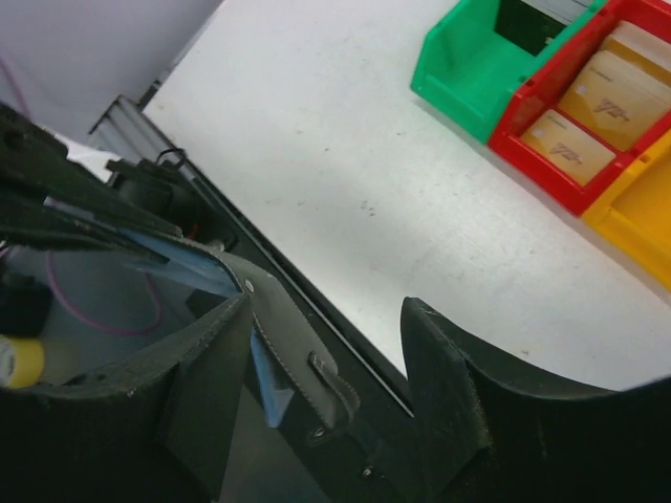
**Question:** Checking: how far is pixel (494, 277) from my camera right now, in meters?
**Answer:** 0.446

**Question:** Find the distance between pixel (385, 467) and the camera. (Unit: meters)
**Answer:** 0.451

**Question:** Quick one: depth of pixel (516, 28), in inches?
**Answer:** 18.5

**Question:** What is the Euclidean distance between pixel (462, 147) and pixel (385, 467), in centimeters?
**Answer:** 37.5

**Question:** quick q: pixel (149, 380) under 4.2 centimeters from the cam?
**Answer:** No

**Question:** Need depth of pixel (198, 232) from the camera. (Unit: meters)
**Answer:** 0.605

